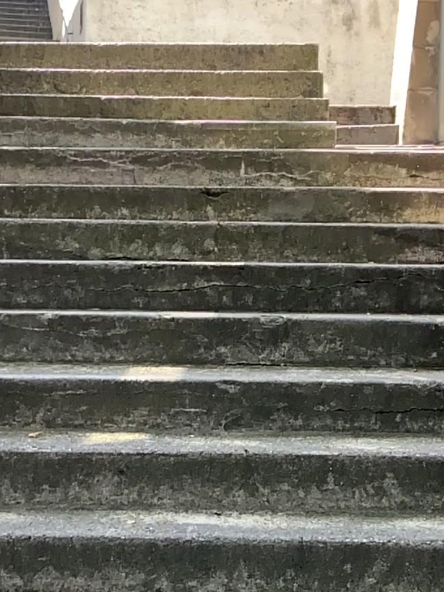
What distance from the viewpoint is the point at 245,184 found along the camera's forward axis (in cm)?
456

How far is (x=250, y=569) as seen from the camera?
2.61 meters

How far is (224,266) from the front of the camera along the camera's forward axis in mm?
4022

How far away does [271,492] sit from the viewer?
284 centimetres

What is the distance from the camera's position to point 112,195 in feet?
14.7

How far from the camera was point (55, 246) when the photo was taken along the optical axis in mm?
4129

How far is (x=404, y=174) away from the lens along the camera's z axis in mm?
4642

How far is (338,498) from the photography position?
2.83m

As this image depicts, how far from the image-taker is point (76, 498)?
9.15 feet

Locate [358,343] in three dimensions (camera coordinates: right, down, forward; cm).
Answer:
(44, 15, 356)
